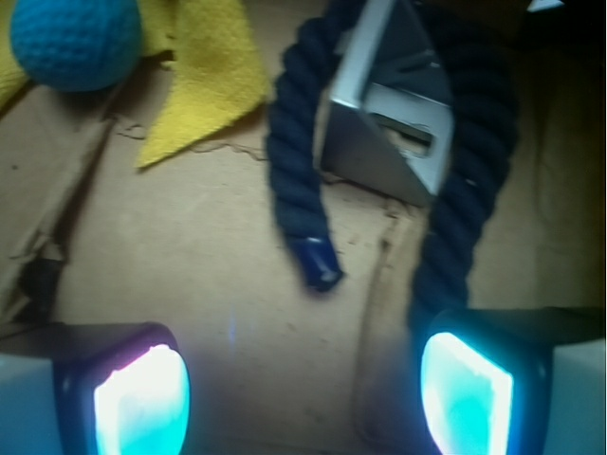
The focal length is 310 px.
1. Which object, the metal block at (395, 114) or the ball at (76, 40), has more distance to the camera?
My answer is the metal block.
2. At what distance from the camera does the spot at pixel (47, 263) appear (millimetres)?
Depth: 95mm.
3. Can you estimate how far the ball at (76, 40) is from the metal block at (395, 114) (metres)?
Estimated: 0.097m.
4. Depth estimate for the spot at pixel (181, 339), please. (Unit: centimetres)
9.7cm.
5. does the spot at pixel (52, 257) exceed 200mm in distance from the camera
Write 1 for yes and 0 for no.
0
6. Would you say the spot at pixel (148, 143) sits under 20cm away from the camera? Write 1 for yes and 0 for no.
1
